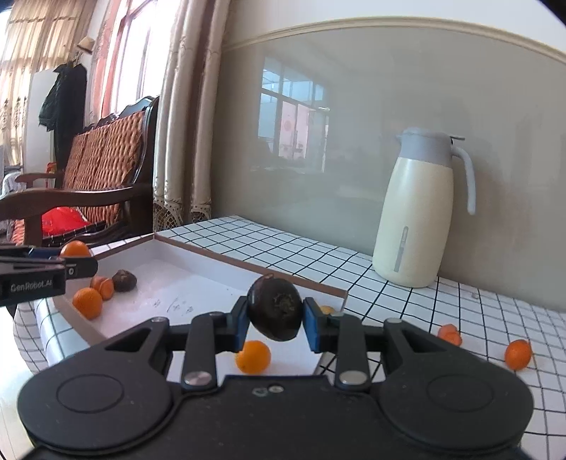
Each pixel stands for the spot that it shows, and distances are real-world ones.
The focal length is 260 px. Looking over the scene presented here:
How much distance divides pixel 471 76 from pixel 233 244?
64.2cm

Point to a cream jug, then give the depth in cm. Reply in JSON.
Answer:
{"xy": [414, 226], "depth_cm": 40.0}

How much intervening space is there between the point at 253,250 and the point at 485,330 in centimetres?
45.8

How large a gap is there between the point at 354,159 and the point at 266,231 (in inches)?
10.94

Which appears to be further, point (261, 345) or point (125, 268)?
point (125, 268)

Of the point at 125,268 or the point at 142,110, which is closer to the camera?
the point at 125,268

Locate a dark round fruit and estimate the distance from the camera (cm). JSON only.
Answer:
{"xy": [275, 308], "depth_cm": 12.9}

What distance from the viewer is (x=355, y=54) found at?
492mm

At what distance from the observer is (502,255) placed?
1.317ft

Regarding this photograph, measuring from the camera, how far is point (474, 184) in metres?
0.345

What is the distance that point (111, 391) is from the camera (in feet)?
0.146

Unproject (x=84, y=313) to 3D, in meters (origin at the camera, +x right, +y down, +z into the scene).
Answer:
(-0.230, 0.085, 0.243)

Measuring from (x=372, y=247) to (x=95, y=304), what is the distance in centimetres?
54.5

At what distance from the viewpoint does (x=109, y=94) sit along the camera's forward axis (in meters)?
1.517

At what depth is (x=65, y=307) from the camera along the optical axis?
0.734 ft

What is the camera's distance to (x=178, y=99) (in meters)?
0.659

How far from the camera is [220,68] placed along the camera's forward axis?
731mm

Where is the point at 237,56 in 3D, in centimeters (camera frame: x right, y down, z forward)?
(-12.9, -59.4, 68.5)

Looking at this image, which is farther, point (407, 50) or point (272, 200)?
point (272, 200)

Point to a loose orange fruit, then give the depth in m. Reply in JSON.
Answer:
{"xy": [253, 356], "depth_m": 0.225}
